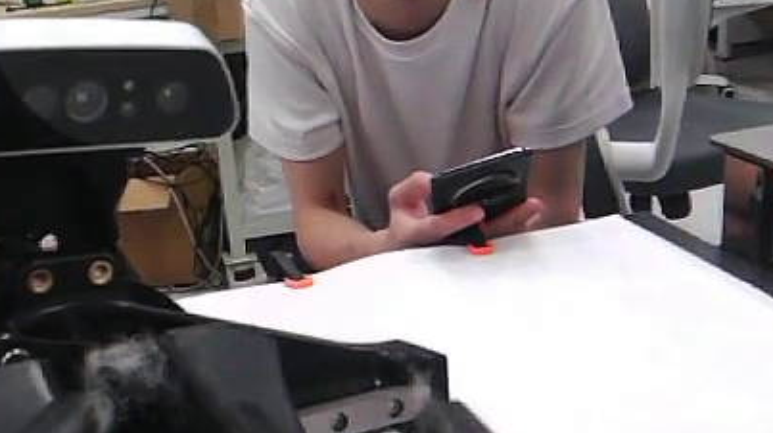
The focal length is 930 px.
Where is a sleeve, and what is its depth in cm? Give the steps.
Location: (568, 91)
Edge pixels: (516, 69), (617, 46)
Size in the image = √((617 − 516)² + (69 − 46)²) = 104 px
Real size ≈ 11.0 cm
Depth = focal length × real size ÷ size in the image = 930 × 11.0 ÷ 104 = 98.4 cm
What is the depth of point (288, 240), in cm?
213.6
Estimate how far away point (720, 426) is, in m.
0.466
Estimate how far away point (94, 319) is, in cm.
18.3
